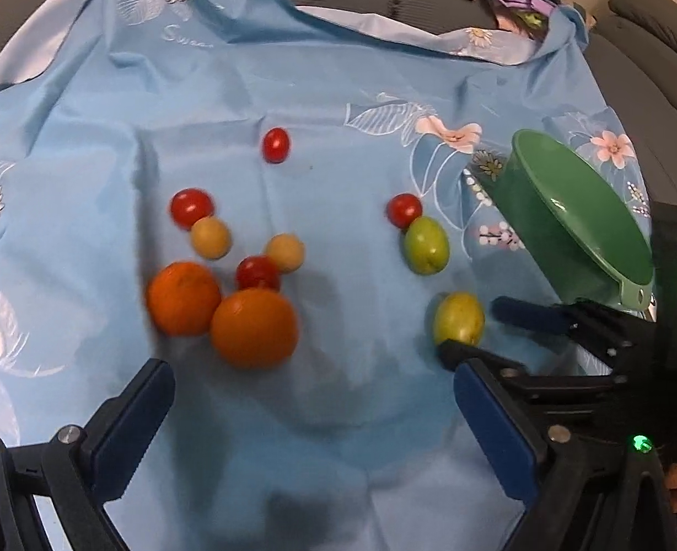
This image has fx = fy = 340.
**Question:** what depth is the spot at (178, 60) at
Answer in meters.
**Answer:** 0.324 m

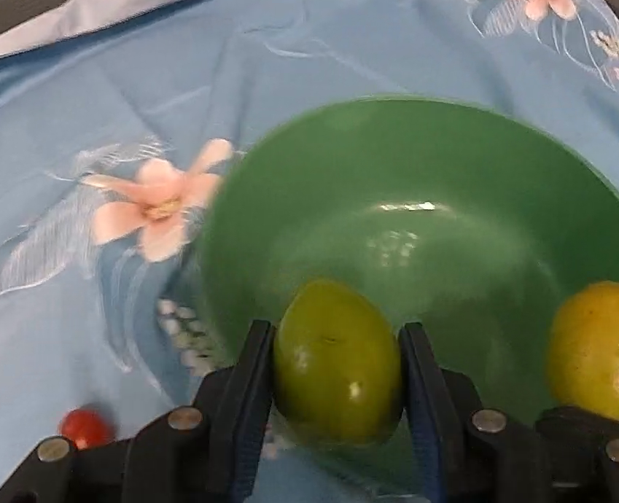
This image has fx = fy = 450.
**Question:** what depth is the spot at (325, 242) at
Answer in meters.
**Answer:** 0.253 m

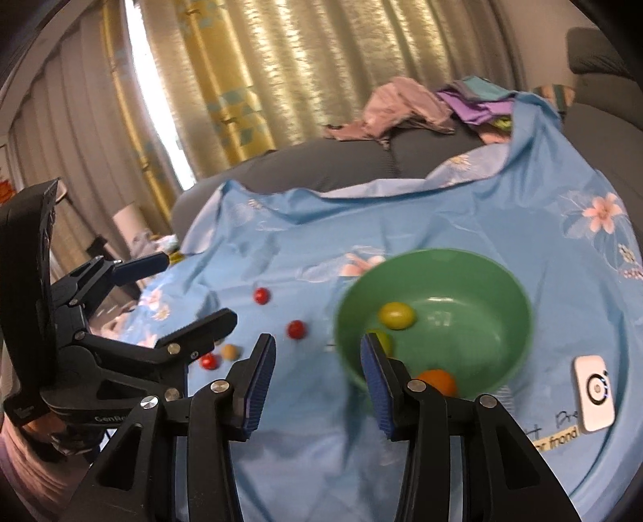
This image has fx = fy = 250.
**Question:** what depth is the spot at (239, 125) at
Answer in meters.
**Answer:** 0.922 m

